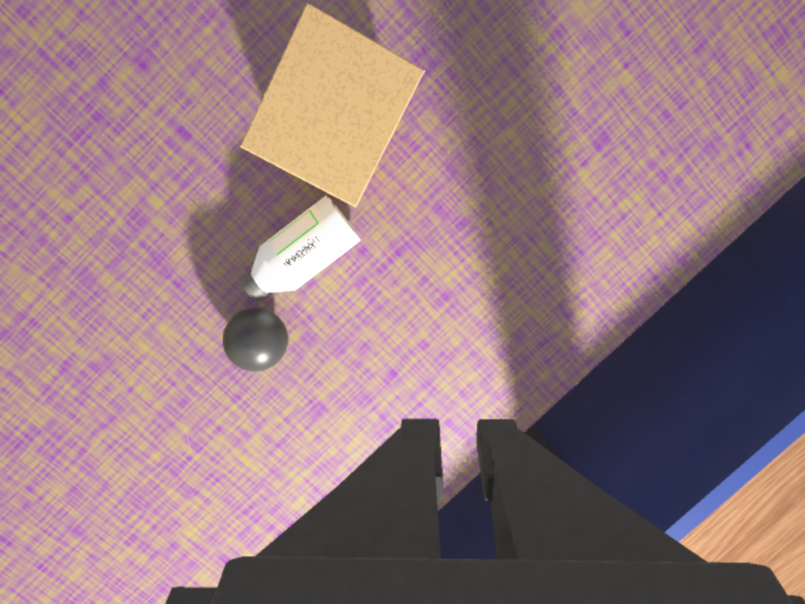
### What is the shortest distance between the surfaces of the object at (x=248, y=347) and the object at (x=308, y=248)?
0.7 cm

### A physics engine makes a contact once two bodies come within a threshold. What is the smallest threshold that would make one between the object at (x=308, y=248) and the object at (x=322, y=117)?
0.9 cm

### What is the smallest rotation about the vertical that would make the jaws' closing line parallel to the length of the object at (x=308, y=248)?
37°

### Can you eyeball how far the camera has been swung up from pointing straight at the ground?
12°

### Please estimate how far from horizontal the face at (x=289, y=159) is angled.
0°

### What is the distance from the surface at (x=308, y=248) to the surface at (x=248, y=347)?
11.4 cm

